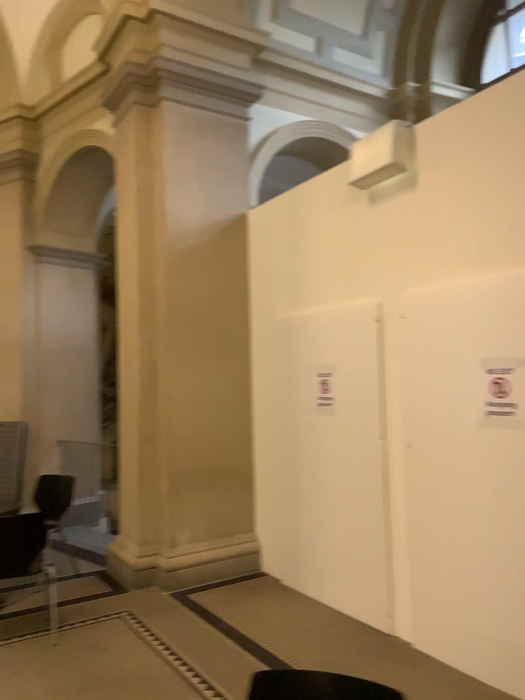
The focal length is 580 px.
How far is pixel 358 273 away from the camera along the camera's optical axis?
3.96m

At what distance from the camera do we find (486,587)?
302 centimetres

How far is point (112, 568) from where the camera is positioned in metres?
4.51

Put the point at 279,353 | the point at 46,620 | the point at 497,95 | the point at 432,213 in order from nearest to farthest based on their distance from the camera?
the point at 497,95, the point at 432,213, the point at 46,620, the point at 279,353

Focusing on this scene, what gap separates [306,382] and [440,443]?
1316 millimetres

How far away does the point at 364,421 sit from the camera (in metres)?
3.85

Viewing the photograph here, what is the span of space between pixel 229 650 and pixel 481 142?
10.5 feet

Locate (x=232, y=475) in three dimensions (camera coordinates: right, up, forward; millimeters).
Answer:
(-265, -1088, 4953)

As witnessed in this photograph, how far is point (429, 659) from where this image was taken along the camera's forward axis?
3.27m

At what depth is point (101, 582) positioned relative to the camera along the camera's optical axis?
4.45 m

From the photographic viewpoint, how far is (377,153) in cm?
360

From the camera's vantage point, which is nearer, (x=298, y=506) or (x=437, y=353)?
(x=437, y=353)

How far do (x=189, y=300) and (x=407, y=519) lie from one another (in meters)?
2.47

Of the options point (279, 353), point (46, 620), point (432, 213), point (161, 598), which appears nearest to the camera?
point (432, 213)

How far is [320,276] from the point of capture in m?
4.30

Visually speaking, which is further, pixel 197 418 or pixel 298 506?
pixel 197 418

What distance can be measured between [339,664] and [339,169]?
3.12 meters

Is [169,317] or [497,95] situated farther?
[169,317]

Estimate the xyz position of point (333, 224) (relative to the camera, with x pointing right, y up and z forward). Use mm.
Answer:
(502, 888, 4176)

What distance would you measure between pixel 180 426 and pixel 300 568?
1454 mm

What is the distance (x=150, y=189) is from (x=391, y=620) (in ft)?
12.3

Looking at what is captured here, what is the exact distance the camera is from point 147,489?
475 centimetres

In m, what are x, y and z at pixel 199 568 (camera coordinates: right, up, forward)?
(-0.51, -1.77, 4.66)
